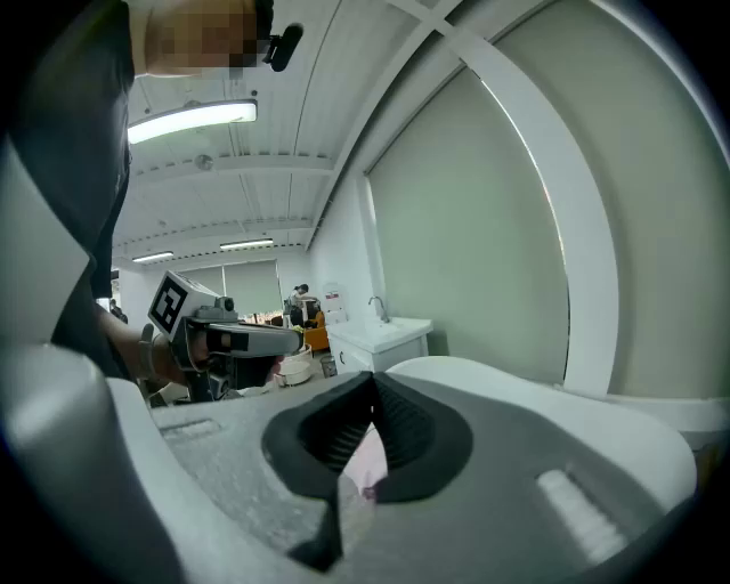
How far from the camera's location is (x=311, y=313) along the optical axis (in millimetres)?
5000

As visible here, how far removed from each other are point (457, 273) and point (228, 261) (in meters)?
6.202

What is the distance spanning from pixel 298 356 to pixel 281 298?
3875 millimetres

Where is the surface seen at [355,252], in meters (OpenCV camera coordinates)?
(-0.179, -0.456, 2.207)

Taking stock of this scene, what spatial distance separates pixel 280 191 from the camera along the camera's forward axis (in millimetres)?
2506

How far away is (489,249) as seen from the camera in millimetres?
888

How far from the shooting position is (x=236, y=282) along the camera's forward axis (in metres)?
4.741

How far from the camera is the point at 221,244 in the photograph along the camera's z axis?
306.7cm

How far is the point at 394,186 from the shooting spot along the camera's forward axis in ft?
5.201

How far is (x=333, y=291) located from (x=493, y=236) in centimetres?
233.9

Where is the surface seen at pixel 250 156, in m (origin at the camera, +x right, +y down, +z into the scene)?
(-1.427, -1.574, 1.528)

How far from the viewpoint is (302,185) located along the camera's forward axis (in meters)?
2.521

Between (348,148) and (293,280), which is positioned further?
(293,280)

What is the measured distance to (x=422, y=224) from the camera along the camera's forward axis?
1.342 meters

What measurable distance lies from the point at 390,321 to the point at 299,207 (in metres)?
2.974

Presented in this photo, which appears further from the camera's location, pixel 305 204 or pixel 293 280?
pixel 293 280

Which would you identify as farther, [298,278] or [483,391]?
[298,278]
